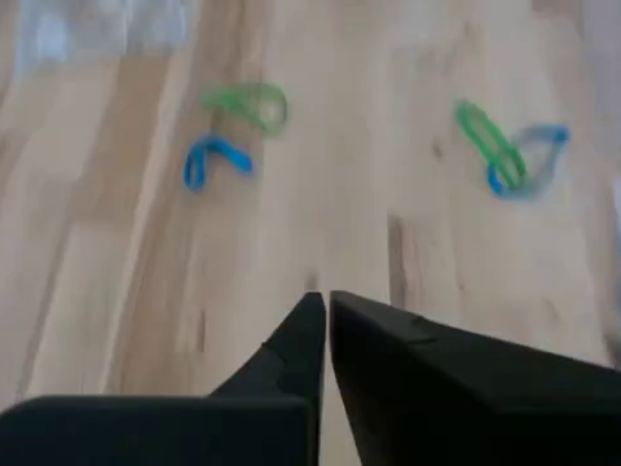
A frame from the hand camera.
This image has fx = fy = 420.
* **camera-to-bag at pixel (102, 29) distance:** 14.0 inches
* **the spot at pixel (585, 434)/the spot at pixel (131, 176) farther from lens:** the spot at pixel (131, 176)
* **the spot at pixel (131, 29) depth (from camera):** 14.0 inches
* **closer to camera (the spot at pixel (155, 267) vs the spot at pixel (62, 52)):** the spot at pixel (155, 267)
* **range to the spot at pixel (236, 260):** 11.0 inches
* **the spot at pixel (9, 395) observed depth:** 9.5 inches
